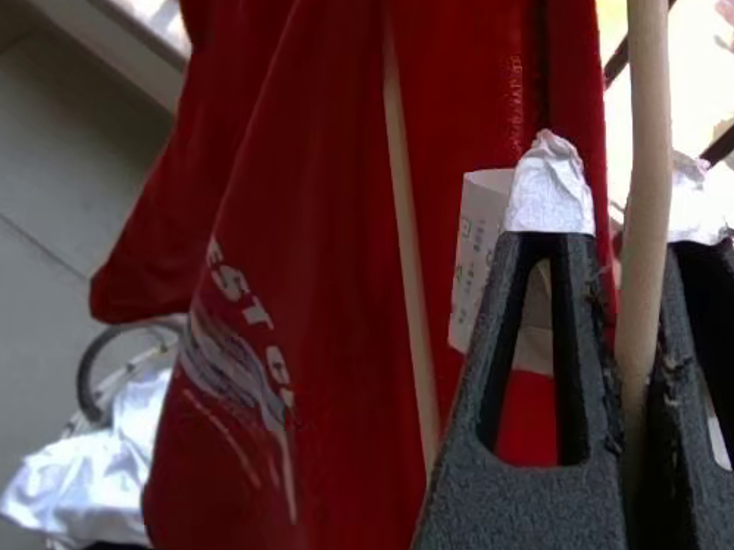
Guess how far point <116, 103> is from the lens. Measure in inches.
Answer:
roughly 55.7 inches
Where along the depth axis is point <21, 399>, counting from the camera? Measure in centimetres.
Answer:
roughly 128.4 centimetres
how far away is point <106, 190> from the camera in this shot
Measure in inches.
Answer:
roughly 54.0 inches
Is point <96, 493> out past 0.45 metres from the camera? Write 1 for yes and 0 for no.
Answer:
1
